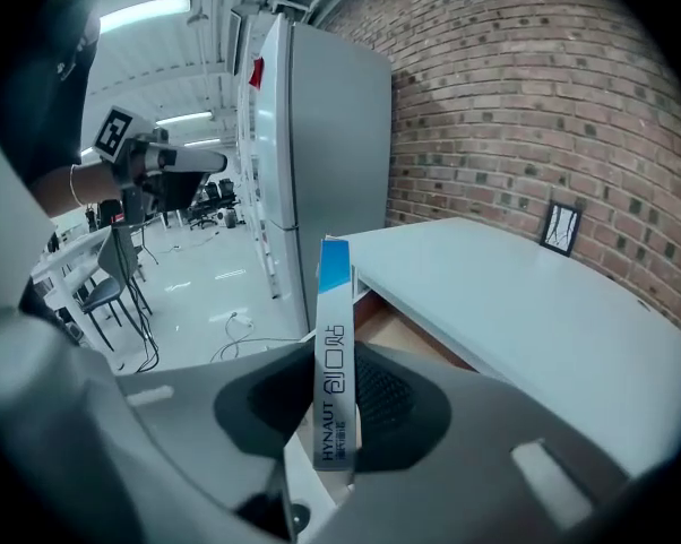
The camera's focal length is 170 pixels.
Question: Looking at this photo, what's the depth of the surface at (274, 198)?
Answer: about 24.5 inches

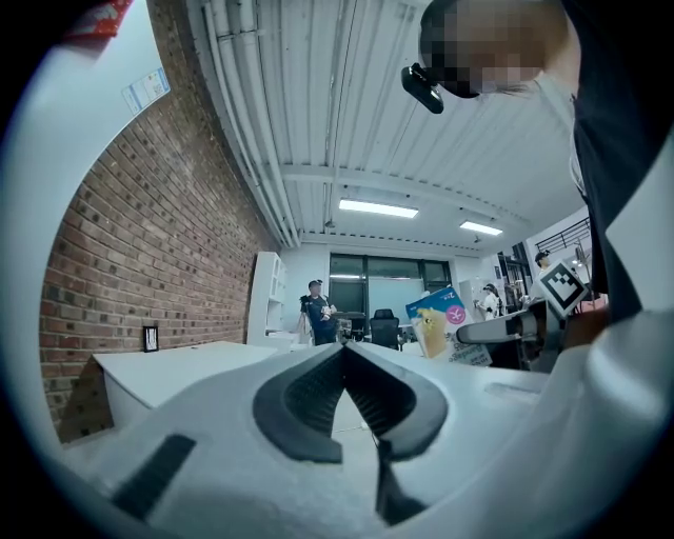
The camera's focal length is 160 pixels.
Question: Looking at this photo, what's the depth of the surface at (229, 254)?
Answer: about 58.9 inches

